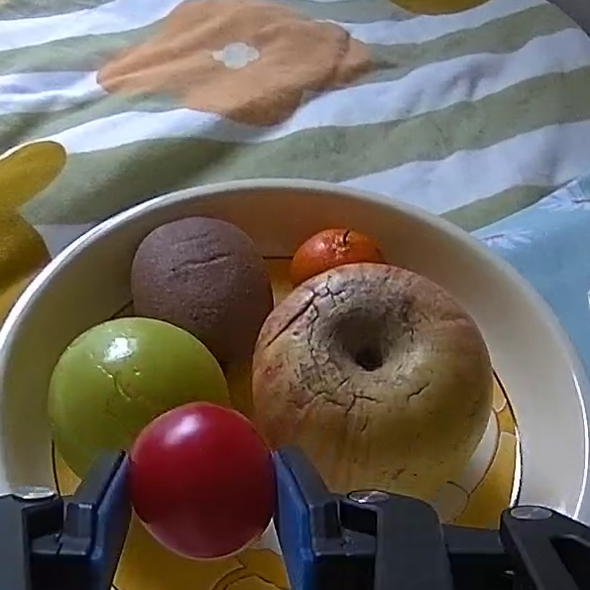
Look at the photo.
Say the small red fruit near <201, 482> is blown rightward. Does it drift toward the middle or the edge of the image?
the middle
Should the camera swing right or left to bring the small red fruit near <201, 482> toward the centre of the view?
left
